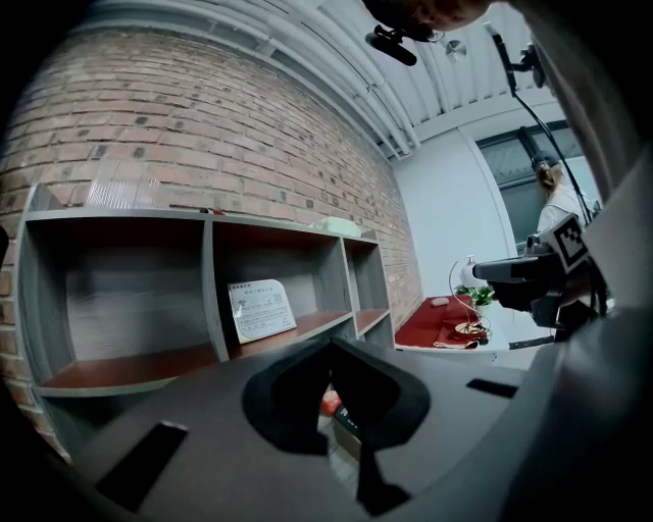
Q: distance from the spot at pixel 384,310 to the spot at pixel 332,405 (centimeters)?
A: Roughly 38.4 centimeters.
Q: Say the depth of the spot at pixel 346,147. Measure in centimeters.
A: Roughly 93.6 centimeters.
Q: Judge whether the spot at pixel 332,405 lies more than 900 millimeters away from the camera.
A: No.
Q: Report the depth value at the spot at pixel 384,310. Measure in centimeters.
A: Roughly 57.8 centimeters.
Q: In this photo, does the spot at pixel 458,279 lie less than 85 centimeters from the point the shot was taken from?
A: No.
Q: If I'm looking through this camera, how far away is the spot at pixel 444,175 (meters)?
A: Roughly 1.521 meters.
